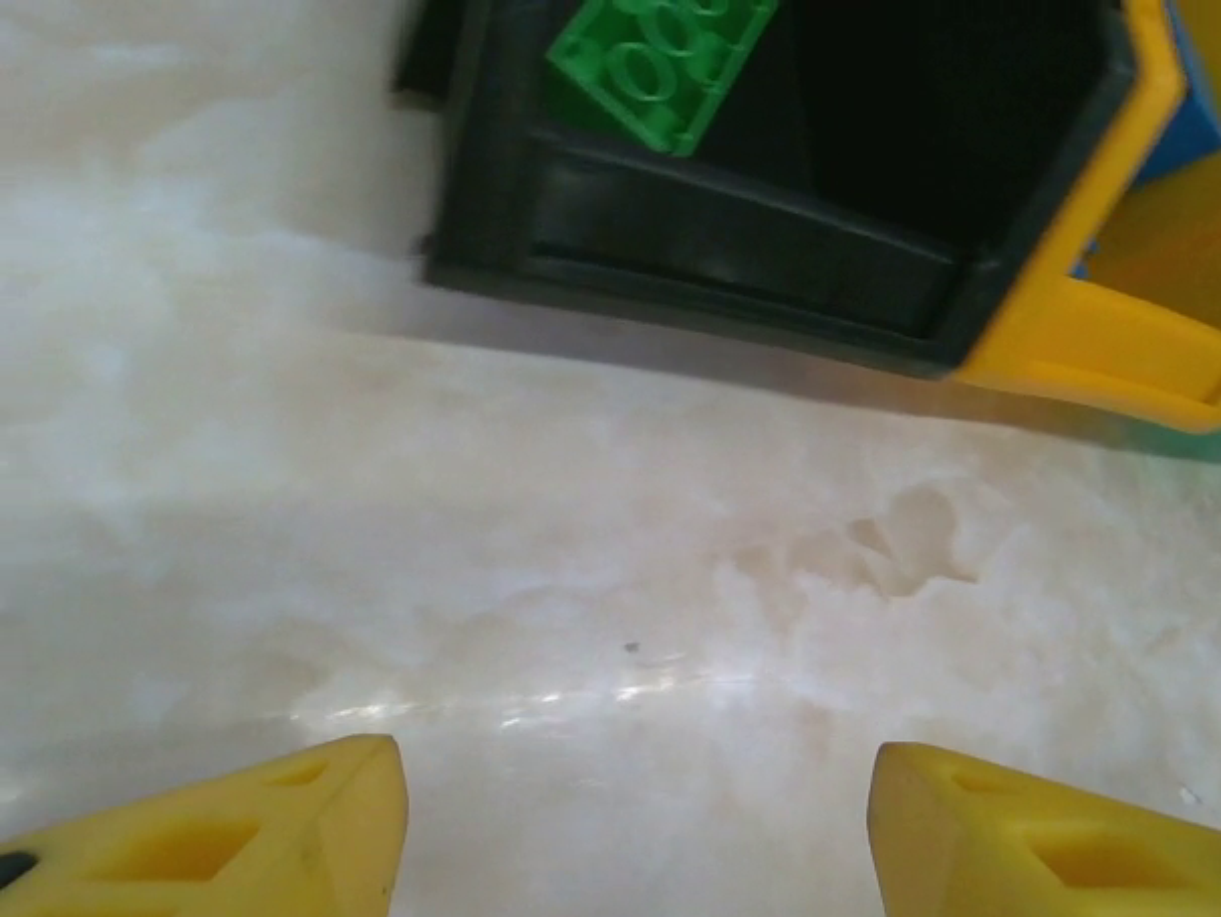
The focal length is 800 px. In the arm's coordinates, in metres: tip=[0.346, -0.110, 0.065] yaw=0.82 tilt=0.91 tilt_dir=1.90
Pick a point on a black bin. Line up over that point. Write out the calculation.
Black bin: at (686, 226)
Where the gripper would land: (482, 768)
Error right in the picture ≈ 0.014 m
Error up in the picture ≈ 0.089 m
Picture right, in the arm's axes = (cos(yaw), sin(yaw)) = (cos(0.82), sin(0.82)) = (0.682, 0.731)
Picture up, in the arm's axes = (-sin(yaw), cos(yaw)) = (-0.731, 0.682)
Move = error right · picture right + error up · picture up = 0.014 · (0.682, 0.731) + 0.089 · (-0.731, 0.682) = (-0.056, 0.071) m
New position = tip + move = (0.346, -0.110) + (-0.056, 0.071) = (0.290, -0.039) m
Length of the move = √((-0.056)² + 0.071²) = 0.090 m
Already lined up (within 0.02 m)? 0.090 ≥ 0.02, so no
